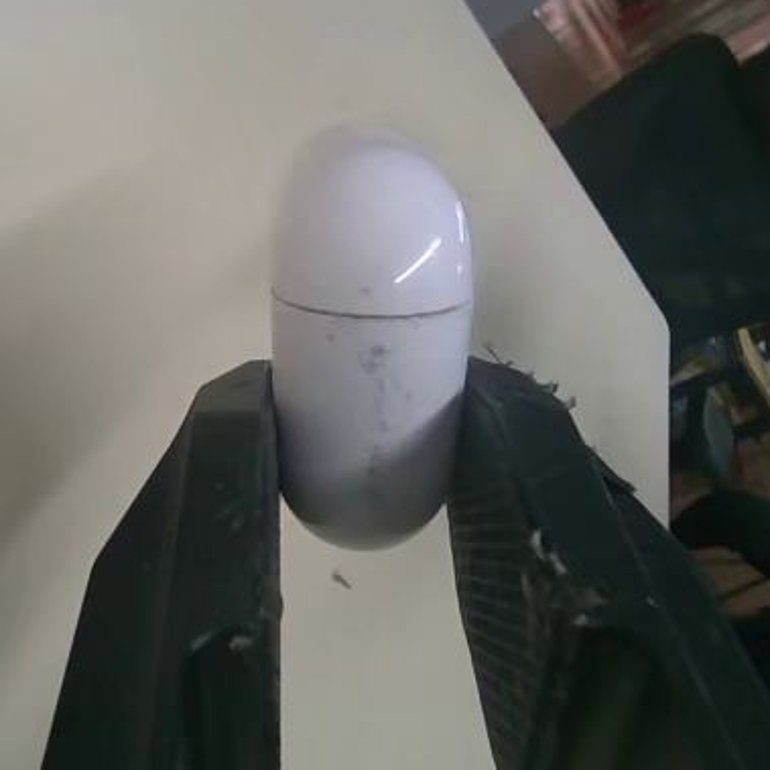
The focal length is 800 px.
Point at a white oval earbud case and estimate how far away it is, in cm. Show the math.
Location: (370, 336)
Edge pixels: (273, 344), (470, 344)
Size in the image = 470 - 273 = 197 px
Physical size ≈ 2.0 cm
Depth = focal length × physical size / size in the image = 800 × 2.0 / 197 = 8.1 cm
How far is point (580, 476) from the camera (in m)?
0.069
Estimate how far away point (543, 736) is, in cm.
6.3
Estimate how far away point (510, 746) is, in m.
0.069
